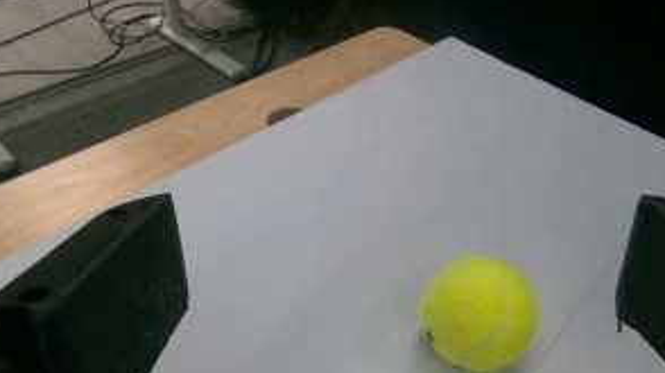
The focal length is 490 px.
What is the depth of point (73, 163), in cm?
42.0
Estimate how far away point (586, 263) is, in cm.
37.8
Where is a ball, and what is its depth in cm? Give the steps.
Pixel: (480, 313)
Opposite edges: (421, 314), (537, 314)
Span in pixels = 537 - 421 = 116 px
True span ≈ 6.4 cm
Distance = focal length * true span / span in pixels = 490 * 6.4 / 116 = 27.0 cm
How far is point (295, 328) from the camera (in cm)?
30.8
